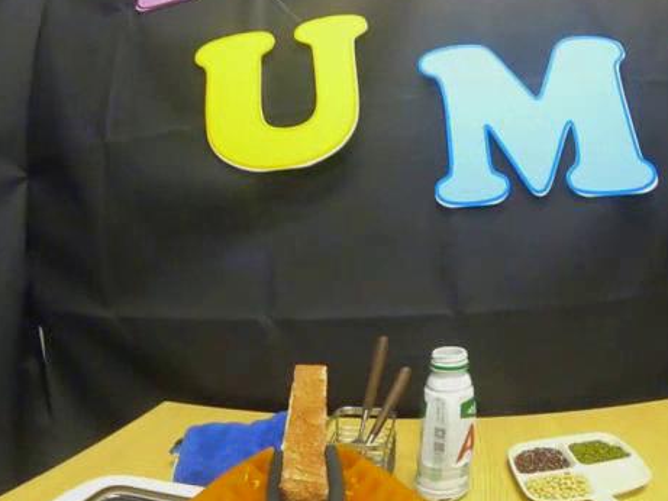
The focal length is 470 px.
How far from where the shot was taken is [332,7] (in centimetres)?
75.0

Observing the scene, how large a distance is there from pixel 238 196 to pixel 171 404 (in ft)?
1.471

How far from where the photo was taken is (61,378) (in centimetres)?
91.0

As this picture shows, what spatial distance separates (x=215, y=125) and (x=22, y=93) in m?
0.537

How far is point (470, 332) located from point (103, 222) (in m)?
0.712

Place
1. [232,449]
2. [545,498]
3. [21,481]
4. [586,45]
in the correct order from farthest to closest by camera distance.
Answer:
1. [21,481]
2. [586,45]
3. [232,449]
4. [545,498]

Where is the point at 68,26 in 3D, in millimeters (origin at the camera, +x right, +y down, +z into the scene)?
(-627, -629, 891)

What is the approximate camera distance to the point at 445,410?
1.438 feet

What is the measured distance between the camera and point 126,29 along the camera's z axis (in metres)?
0.855

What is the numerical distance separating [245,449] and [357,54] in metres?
0.704

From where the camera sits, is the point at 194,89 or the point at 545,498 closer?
the point at 545,498

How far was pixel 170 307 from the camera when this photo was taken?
82.4cm

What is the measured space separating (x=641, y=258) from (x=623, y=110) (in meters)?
0.267

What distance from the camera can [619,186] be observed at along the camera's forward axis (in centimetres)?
62.9

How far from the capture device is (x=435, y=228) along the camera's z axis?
2.340ft

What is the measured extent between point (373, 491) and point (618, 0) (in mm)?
918

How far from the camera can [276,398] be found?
2.561 feet

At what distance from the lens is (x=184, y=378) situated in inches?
32.42

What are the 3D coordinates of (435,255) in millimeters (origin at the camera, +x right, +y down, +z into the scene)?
(155, 8, 713)

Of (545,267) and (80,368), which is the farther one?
(80,368)

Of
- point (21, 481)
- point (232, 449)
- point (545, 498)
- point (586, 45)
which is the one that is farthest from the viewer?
point (21, 481)

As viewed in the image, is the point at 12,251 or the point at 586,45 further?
the point at 12,251

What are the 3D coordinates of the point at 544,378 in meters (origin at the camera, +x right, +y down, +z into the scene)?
(0.334, 0.228, 0.673)
